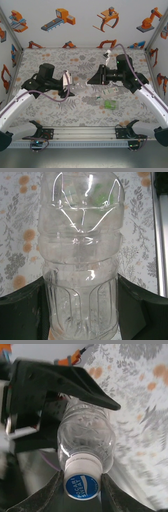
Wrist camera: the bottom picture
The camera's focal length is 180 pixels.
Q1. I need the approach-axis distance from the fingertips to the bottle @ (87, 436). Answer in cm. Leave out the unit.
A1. 4.5

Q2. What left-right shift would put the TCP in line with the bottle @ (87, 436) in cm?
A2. right: 0.3

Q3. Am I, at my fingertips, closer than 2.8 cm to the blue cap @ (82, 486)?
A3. No

